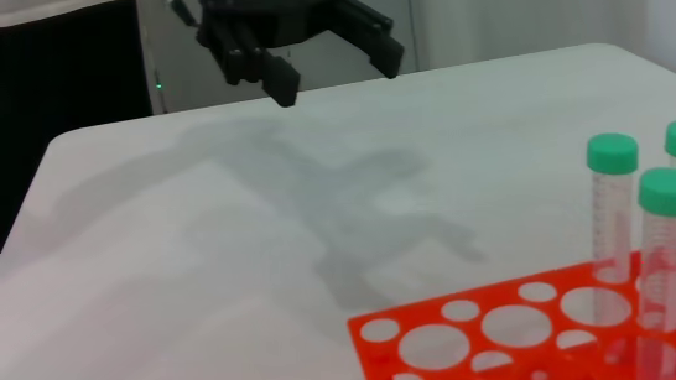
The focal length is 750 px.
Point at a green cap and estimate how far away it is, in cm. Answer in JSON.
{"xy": [670, 191], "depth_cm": 27.4}
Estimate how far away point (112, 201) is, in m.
0.58
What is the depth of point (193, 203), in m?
0.56
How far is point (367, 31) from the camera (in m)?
0.42
